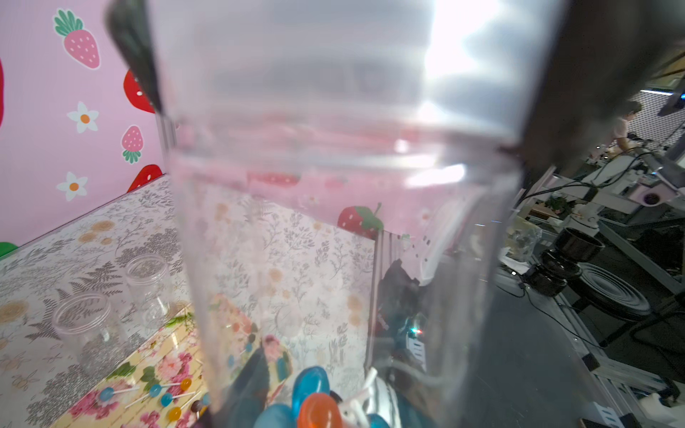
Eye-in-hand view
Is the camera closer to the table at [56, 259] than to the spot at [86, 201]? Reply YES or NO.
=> YES
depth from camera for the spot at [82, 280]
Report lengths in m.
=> 0.447 metres
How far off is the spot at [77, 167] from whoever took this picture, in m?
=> 0.535 metres
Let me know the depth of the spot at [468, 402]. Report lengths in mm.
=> 425 millimetres
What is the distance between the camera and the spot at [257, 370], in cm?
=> 8.0 centimetres
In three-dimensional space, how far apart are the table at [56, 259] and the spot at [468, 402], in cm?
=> 82.0 centimetres
